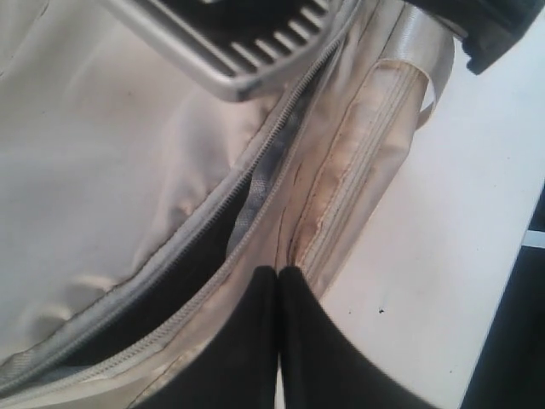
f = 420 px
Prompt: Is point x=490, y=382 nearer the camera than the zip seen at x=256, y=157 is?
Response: No

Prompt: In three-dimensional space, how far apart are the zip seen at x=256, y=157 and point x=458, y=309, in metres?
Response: 0.22 m

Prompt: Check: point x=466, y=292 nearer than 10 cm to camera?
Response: No

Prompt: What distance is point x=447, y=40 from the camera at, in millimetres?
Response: 232 mm

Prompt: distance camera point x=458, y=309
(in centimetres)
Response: 31 cm

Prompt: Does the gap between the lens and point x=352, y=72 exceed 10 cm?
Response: Yes

